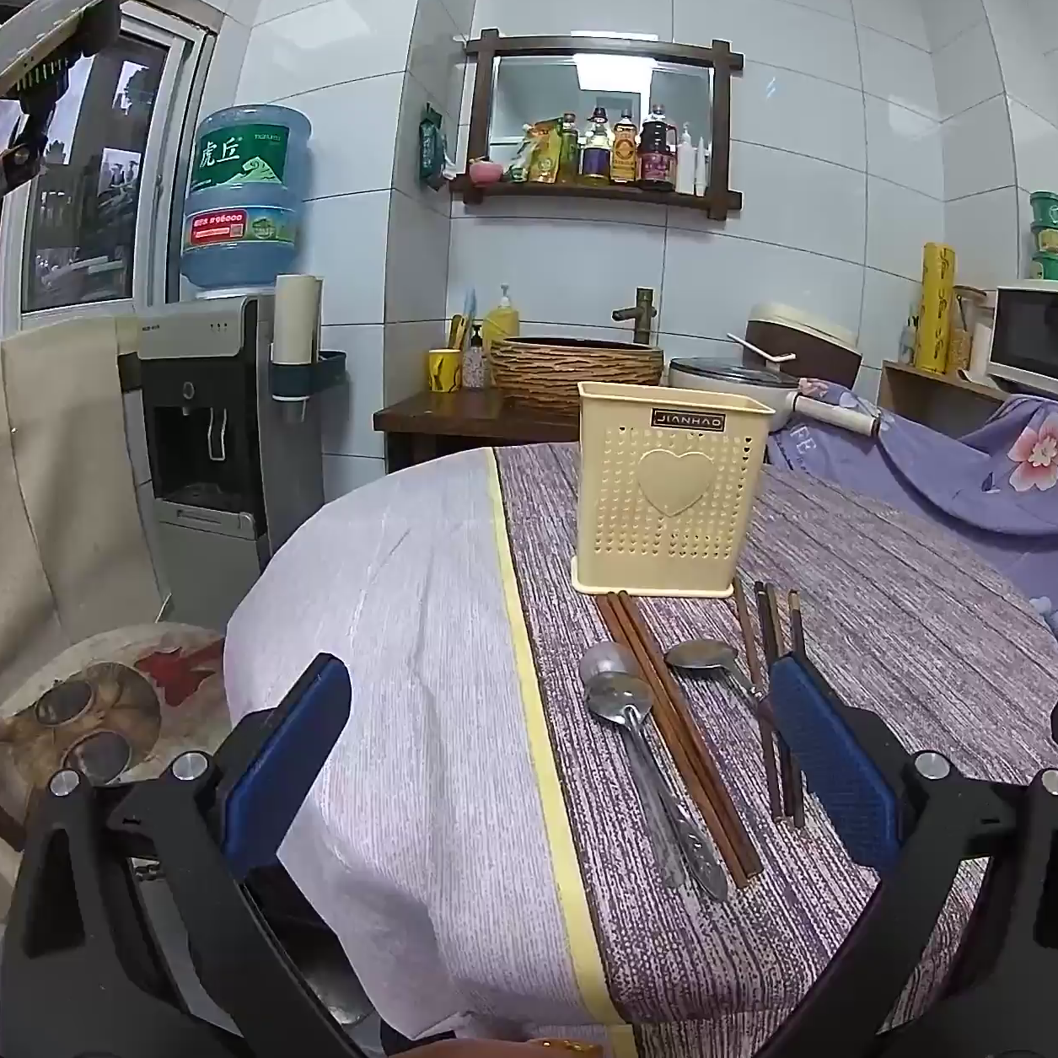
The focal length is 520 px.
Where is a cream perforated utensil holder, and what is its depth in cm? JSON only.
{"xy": [672, 462], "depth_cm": 35.9}
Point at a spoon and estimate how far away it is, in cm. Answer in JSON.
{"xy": [620, 698], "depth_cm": 27.1}
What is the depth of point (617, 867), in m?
0.180
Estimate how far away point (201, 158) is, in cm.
65.2
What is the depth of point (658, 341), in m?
1.336
